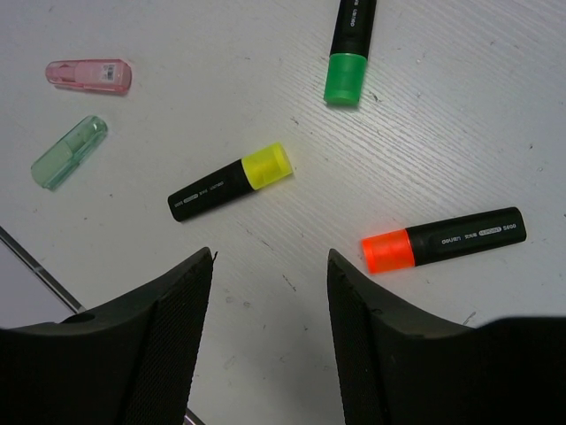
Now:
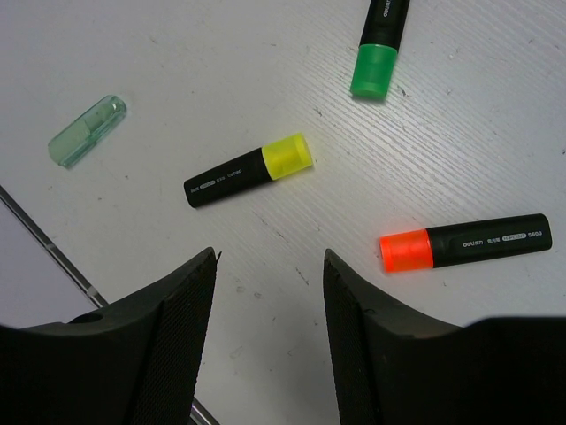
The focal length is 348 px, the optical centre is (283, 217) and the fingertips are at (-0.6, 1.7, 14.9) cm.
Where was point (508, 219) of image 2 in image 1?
[483, 214]
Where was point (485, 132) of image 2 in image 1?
[455, 131]
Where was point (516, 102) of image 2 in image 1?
[483, 101]
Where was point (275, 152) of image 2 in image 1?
[255, 163]
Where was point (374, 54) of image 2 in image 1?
[345, 63]
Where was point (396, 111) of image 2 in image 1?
[370, 116]
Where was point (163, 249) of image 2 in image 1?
[150, 264]
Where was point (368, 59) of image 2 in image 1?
[339, 68]
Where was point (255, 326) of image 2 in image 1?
[246, 335]
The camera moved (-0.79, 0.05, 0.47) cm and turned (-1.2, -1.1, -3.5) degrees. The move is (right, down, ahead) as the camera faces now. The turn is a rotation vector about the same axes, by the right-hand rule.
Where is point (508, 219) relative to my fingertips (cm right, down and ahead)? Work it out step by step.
In image 1: (483, 214)
Lens distortion: small
With the camera's turn undone = (483, 214) rotated by (1.2, 1.1, 3.5) degrees = (492, 219)
Disparity in x = 492 - 508 = -16 px
Pixels from centre = 492 - 283 = 209 px
Depth = (focal length * move right - pixels from centre * move ahead) / disparity = (348 * (-0.79) - 209 * 0.47) / (-16) = (-274.92 - 98.23) / (-16) = -373.15 / (-16) = 23.3 cm
Right of the camera: about 15.3 cm
Down from the camera: about 0.1 cm
From the fingertips = (right, down, depth) - fingertips = (15.3, 0.1, 23.3) - (-0.6, 1.7, 14.9) = (15.9, -1.6, 8.4) cm
If I closed now, would that point be between the fingertips? no
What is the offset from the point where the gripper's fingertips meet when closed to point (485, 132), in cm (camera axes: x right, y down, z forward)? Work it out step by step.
In image 1: (455, 131)
Lens distortion: small
With the camera's turn undone = (455, 131) rotated by (1.2, 1.1, 3.5) degrees = (470, 133)
Disparity in x = 470 - 485 = -15 px
Pixels from centre = 470 - 283 = 187 px
Depth = (focal length * move right - pixels from centre * move ahead) / disparity = (348 * (-0.79) - 187 * 0.47) / (-15) = (-274.92 - 87.89) / (-15) = -362.81 / (-15) = 24.2 cm
Right of the camera: about 14.2 cm
Down from the camera: about -6.0 cm
From the fingertips = (right, down, depth) - fingertips = (14.2, -6.0, 24.2) - (-0.6, 1.7, 14.9) = (14.8, -7.7, 9.3) cm
If I closed now, would that point be between the fingertips? no
